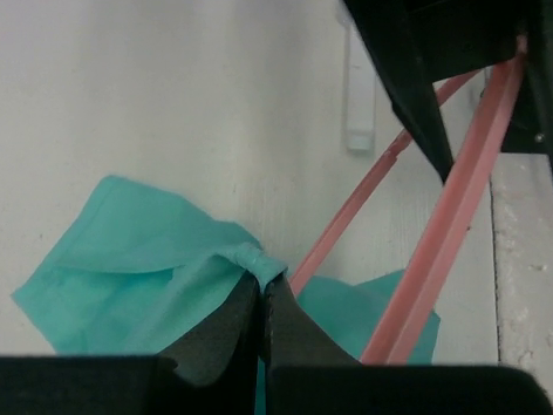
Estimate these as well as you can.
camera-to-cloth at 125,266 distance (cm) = 48.1
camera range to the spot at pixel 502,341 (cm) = 43.9
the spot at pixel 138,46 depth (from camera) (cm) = 56.2
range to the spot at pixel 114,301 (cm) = 47.5
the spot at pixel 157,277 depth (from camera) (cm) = 47.5
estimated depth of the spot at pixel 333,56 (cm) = 54.0
